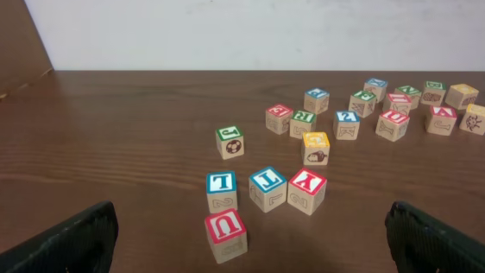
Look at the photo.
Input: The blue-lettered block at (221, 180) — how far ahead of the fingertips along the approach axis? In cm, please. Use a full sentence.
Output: To be level with the blue-lettered block at (221, 180), the gripper must still advance 16.7 cm.
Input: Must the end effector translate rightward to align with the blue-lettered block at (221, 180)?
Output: Nope
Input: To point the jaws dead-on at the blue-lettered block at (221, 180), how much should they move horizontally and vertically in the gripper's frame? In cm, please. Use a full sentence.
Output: The in-plane displacement from the gripper axis to the blue-lettered block at (221, 180) amounts to 2.9 cm left and 11.7 cm down.
